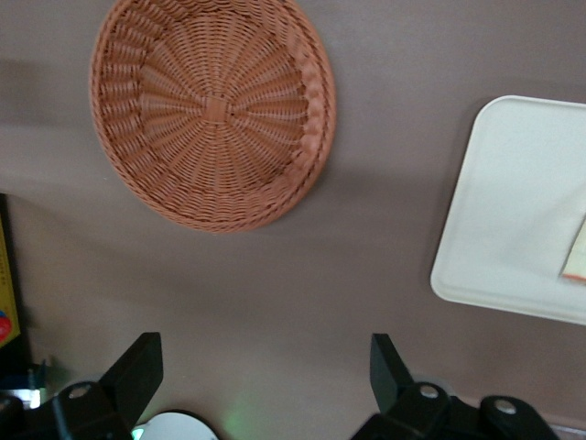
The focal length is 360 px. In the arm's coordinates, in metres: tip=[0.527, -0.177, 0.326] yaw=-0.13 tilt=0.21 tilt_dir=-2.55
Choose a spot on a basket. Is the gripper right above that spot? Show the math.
Basket: pixel (212, 98)
Going straight down, the gripper lands at: (323, 190)
Error right in the picture ~ -0.137 m
Error up in the picture ~ 0.117 m
Picture right, in the arm's axes = (cos(yaw), sin(yaw)) = (cos(-0.13), sin(-0.13)) = (0.992, -0.130)
Picture up, in the arm's axes = (-sin(yaw), cos(yaw)) = (0.130, 0.992)
Move = error right * picture right + error up * picture up = -0.137 * (0.992, -0.130) + 0.117 * (0.130, 0.992) = (-0.121, 0.134) m
New position = tip + move = (0.527, -0.177) + (-0.121, 0.134) = (0.406, -0.043) m
Distance to move = sqrt((-0.121)**2 + 0.134**2) = 0.181 m
Lined up (within 0.02 m)? 0.181 >= 0.02, so no
